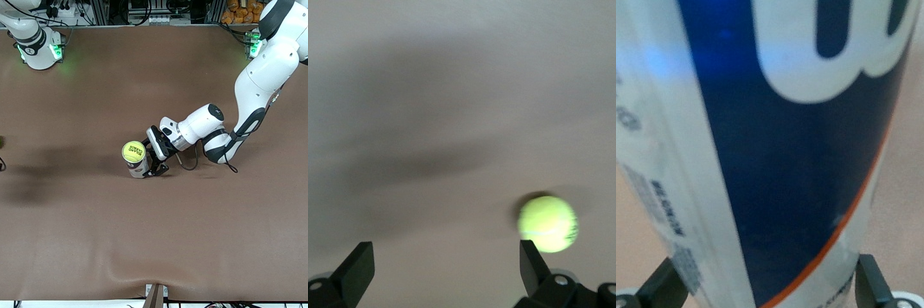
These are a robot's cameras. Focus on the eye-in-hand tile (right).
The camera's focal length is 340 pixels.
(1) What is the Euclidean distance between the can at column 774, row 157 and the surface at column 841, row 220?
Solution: 1.3 inches
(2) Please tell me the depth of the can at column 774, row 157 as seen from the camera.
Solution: 2.4 inches
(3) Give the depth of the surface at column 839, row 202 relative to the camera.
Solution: 3.1 inches
